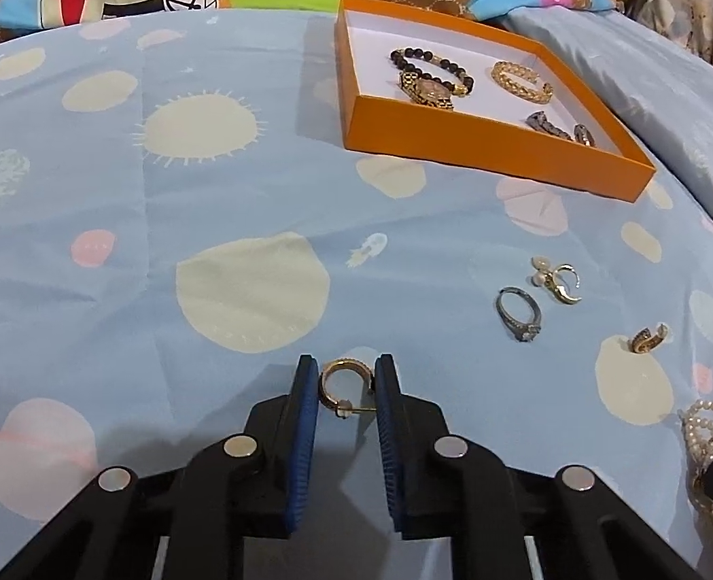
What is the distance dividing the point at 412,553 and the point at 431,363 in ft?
0.209

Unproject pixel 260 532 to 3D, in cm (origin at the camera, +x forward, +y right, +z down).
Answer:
(6.9, -1.8, 4.6)

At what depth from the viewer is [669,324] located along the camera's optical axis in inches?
6.95

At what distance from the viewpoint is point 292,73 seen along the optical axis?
24.1cm

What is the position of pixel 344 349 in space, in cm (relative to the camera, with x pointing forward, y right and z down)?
(13.7, -0.4, 1.9)

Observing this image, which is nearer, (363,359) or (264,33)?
(363,359)

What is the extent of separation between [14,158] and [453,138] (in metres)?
0.230

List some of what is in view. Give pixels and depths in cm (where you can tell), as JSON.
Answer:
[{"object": "silver ring", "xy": [520, 315]}, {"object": "pearl-and-gold earring", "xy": [556, 283], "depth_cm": 17.2}, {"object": "orange box", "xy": [481, 150], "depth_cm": 20.4}, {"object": "gold hoop earring", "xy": [340, 386]}, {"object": "gold chain bracelet", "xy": [522, 80]}, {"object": "dark bead bracelet", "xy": [430, 65]}]

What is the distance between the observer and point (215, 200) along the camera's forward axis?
164 millimetres

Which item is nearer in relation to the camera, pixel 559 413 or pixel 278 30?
pixel 559 413

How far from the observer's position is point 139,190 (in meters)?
0.159

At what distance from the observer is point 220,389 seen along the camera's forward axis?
4.74 inches

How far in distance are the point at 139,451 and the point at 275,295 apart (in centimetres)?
7.0

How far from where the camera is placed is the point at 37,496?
85 millimetres

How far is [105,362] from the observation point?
0.378 ft

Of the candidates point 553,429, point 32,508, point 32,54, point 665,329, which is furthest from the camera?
point 32,54

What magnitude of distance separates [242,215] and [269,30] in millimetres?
214

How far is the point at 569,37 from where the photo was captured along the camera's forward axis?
37.1cm
